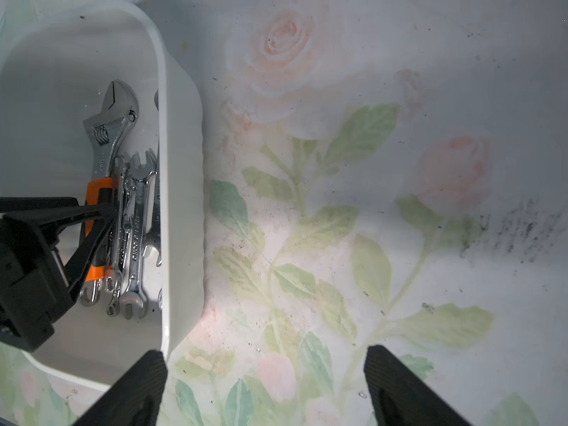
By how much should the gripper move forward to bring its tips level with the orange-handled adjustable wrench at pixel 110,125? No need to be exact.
Approximately 0.19 meters.
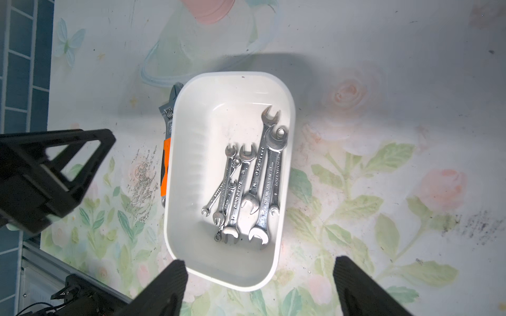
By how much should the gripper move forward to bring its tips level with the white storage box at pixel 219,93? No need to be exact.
Approximately 0.22 meters.
